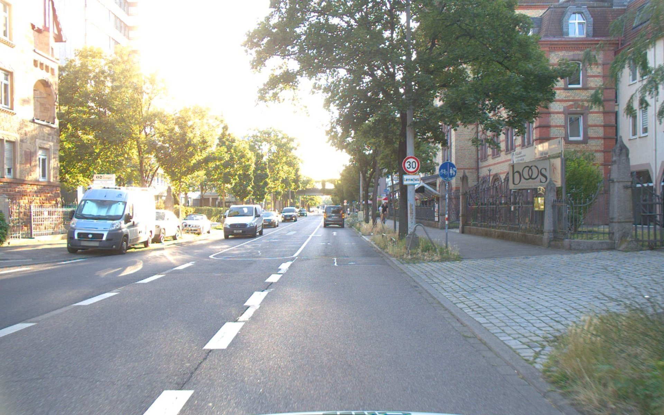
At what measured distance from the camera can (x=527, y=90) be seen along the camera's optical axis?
57.7 ft

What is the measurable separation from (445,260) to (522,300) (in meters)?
6.86

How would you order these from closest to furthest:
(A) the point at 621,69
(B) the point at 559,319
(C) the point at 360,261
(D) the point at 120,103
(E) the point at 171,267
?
(B) the point at 559,319 < (A) the point at 621,69 < (E) the point at 171,267 < (C) the point at 360,261 < (D) the point at 120,103

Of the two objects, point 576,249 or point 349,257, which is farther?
point 349,257

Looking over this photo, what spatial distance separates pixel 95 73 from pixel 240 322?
44.4 m

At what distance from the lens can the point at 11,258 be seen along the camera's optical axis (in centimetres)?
1900

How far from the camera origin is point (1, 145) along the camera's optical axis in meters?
29.4

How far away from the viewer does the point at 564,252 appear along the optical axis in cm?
1489

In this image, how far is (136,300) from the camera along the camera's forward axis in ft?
31.1

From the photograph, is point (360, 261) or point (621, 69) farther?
point (360, 261)

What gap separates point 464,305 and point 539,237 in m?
10.8

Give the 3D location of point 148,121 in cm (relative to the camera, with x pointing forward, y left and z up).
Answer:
(4401, 1491, 618)

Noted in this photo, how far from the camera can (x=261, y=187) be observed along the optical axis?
6986 cm

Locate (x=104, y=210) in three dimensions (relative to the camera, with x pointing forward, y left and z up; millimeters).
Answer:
(21636, 9032, -216)

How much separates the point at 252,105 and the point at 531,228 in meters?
11.8

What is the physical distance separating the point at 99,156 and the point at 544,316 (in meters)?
43.5

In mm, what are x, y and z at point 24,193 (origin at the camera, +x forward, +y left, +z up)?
(31132, 17452, 547)

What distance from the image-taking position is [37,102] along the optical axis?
36653 mm

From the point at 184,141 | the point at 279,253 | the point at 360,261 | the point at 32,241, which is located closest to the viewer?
the point at 360,261

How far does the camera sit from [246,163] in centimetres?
4877

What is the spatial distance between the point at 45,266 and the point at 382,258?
1028cm

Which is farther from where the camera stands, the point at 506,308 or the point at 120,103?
the point at 120,103

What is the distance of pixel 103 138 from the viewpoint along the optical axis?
141 feet
